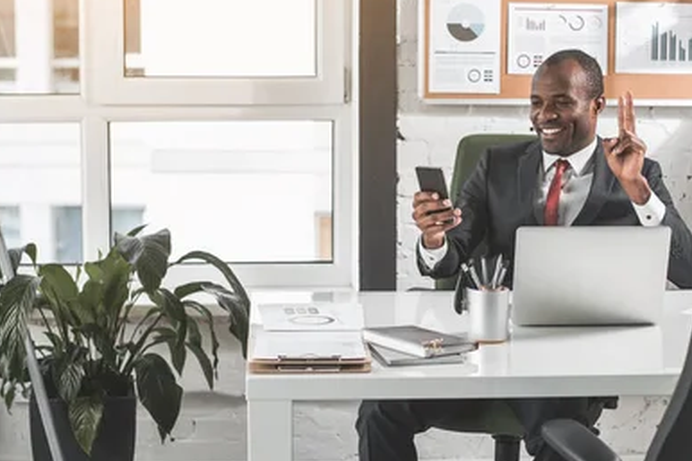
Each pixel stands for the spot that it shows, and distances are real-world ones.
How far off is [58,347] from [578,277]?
5.23ft

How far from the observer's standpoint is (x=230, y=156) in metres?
4.43

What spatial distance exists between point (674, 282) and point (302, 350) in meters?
1.19

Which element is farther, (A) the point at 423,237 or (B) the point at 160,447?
(B) the point at 160,447

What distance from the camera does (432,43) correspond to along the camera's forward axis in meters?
4.15

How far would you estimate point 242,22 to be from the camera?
4415mm

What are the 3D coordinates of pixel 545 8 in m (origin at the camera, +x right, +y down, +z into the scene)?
(0.58, -0.64, 4.15)

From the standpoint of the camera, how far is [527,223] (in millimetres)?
3500

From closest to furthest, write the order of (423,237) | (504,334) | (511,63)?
(504,334) → (423,237) → (511,63)

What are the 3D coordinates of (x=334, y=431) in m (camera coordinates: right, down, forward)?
(-0.03, 0.60, 4.32)

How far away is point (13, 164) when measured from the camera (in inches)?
175

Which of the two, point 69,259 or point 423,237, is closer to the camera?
point 423,237

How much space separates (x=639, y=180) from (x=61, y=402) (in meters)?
1.61

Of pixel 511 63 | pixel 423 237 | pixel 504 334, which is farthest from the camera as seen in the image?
pixel 511 63

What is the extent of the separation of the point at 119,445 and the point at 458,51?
4.77 ft

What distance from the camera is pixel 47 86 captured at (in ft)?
14.5

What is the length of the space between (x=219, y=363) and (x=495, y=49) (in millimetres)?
1228

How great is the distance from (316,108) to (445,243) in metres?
1.14

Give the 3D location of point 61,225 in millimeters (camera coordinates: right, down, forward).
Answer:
(-867, -17, 4459)

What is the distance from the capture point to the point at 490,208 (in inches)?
140

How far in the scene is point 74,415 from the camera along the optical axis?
367 cm

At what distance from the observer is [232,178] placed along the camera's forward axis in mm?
4443
